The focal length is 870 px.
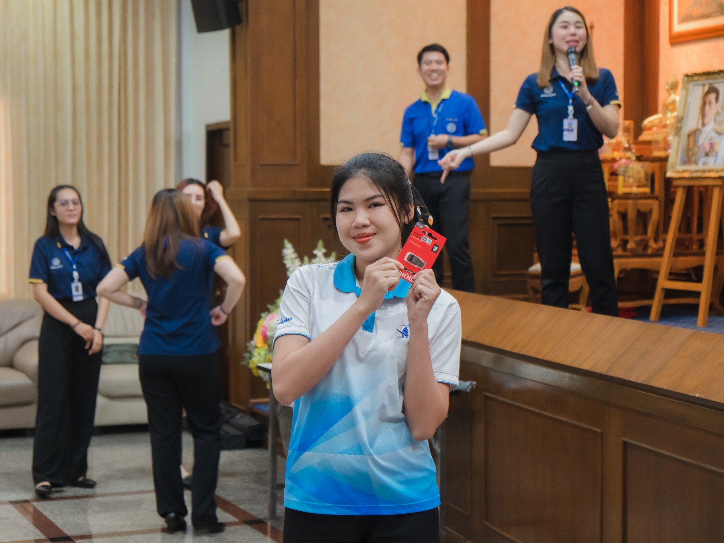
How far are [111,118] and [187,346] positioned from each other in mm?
4731

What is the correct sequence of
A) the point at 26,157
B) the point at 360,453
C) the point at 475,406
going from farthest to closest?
the point at 26,157 > the point at 475,406 > the point at 360,453

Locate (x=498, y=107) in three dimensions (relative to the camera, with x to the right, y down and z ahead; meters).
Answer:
(1.06, -1.28, 6.78)

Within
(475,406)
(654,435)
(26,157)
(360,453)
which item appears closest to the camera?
(360,453)

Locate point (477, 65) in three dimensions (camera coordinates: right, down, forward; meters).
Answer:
(0.89, -1.59, 6.68)

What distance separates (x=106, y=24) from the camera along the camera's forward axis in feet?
25.9

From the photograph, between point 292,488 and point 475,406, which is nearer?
point 292,488

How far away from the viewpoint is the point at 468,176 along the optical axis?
5.11 m

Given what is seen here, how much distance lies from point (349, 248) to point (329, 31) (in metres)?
4.98

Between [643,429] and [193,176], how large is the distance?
250 inches

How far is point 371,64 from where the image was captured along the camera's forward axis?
6433mm

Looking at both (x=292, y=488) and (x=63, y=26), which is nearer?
(x=292, y=488)

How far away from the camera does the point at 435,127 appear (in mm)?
5112

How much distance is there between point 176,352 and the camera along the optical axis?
3823 millimetres

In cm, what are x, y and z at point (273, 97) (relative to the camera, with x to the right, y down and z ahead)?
(-62, -122, 608)

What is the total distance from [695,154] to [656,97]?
2425 millimetres

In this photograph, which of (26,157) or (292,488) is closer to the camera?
(292,488)

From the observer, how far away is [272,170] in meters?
6.12

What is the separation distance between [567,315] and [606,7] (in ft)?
15.3

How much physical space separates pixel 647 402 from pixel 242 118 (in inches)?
176

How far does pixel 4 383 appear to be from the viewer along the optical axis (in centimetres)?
621

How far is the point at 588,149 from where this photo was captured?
159 inches

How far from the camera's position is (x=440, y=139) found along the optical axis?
16.2 ft
